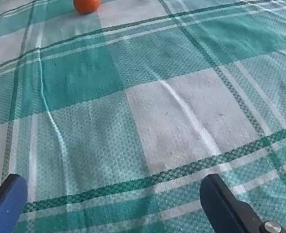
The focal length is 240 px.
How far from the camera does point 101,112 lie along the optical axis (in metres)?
0.178

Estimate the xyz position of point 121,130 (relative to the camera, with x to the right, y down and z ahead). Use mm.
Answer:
(-14, 10, 165)

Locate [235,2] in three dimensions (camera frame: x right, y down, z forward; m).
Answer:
(0.120, -0.140, 0.267)

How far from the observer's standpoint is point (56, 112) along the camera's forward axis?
0.602 feet

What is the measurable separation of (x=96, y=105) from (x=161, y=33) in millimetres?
107

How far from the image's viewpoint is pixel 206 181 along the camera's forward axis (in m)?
0.108

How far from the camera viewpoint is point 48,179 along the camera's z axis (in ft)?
0.479

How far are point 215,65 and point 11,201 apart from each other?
180mm

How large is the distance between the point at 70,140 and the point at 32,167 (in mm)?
33

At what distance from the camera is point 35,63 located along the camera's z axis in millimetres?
227

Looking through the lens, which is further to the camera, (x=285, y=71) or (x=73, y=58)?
(x=73, y=58)

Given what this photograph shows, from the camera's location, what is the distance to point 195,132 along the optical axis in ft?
0.521

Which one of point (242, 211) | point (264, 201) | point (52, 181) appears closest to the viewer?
point (242, 211)

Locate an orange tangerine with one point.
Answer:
[87, 1]

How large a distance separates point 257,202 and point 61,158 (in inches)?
4.99

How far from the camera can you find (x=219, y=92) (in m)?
0.180

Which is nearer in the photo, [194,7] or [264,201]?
[264,201]

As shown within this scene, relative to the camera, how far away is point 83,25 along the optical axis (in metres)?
0.262
